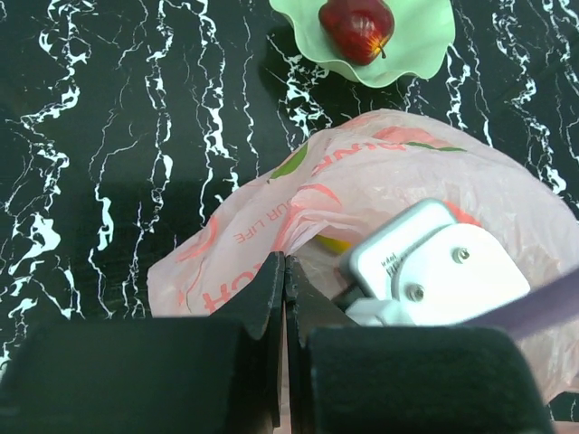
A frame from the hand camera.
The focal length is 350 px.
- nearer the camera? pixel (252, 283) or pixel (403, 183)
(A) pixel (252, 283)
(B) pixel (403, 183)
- A
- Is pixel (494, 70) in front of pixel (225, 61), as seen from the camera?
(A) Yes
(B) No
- B
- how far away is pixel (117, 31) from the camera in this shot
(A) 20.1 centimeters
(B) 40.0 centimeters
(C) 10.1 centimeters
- B
